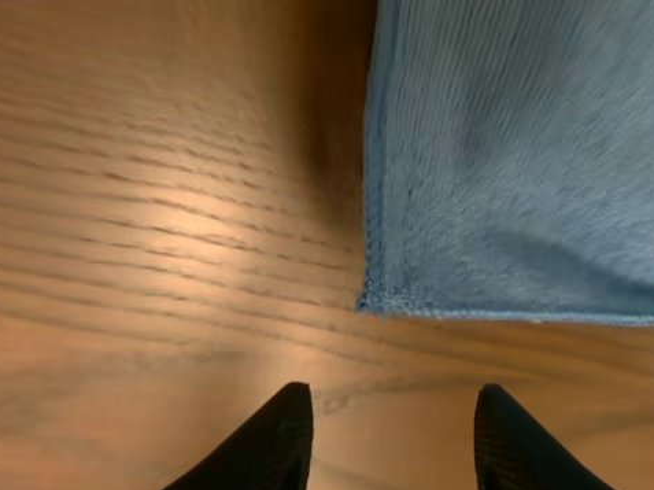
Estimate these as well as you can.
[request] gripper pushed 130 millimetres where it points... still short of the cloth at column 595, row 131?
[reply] no
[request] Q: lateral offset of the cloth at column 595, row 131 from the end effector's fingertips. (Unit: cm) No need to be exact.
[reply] 6 right
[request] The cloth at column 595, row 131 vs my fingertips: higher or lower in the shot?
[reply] higher
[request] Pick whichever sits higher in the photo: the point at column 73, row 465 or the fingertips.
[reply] the fingertips
